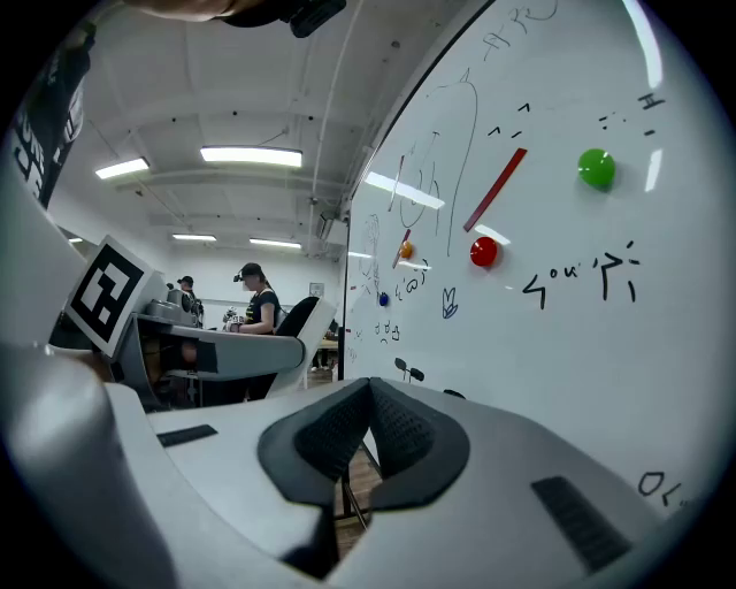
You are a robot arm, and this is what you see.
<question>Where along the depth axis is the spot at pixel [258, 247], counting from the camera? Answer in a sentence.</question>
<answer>The camera is separated from the spot at pixel [258, 247] by 4319 millimetres.</answer>
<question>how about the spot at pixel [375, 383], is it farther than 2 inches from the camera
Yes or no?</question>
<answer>Yes</answer>
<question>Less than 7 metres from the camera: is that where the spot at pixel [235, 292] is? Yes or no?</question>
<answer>Yes</answer>
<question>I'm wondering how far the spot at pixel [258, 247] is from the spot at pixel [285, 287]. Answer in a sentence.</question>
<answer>The actual distance between the spot at pixel [285, 287] and the spot at pixel [258, 247] is close to 1379 millimetres.</answer>
